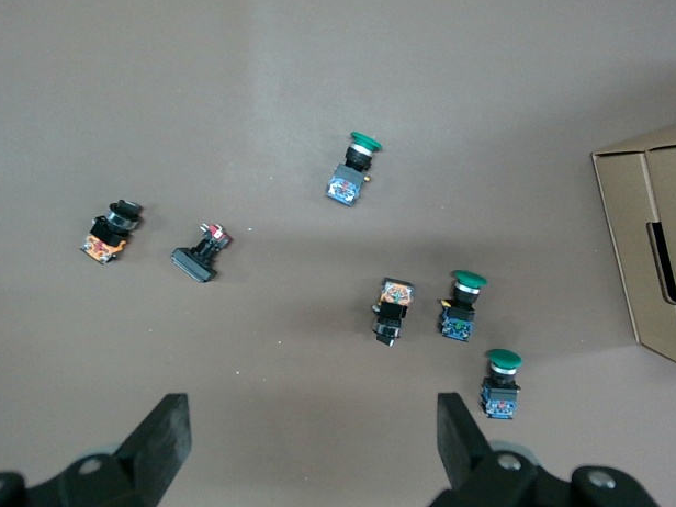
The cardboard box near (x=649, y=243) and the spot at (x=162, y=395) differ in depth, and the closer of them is the cardboard box near (x=649, y=243).
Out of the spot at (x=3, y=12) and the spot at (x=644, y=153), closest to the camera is the spot at (x=644, y=153).
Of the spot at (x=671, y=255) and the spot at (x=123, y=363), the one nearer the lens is the spot at (x=671, y=255).
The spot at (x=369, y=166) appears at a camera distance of 0.484 m.
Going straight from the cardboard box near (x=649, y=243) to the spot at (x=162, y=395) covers 0.595 m.
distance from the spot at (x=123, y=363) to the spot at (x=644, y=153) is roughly 0.635 m
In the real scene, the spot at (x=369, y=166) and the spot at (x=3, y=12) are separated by 0.450 m, point to point.
